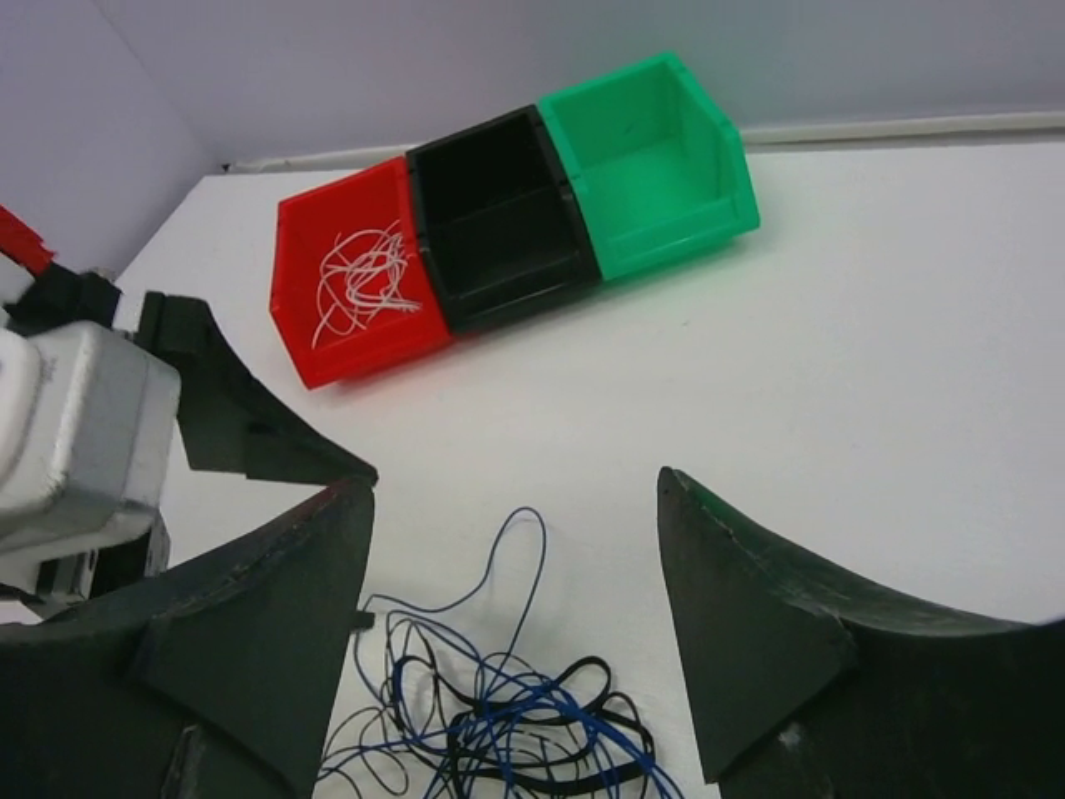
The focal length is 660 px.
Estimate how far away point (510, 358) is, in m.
0.50
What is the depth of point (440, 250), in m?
0.49
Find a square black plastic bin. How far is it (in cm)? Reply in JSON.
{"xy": [505, 245], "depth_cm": 57.5}
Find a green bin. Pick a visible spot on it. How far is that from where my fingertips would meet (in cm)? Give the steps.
Where the fingertips would meet: pixel (512, 489), depth ≈ 14.9 cm
Green bin: pixel (649, 150), depth ≈ 59.1 cm
Forward = object depth − fingertip depth = 59.1 − 14.9 = 44.2 cm
Right of the fingertips ≈ 10.8 cm
Down from the fingertips ≈ -24.8 cm
Total distance = √(forward² + right² + down²) = √(44.2² + 10.8² + (-24.8)²) = 51.8 cm
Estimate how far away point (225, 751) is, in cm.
7.9
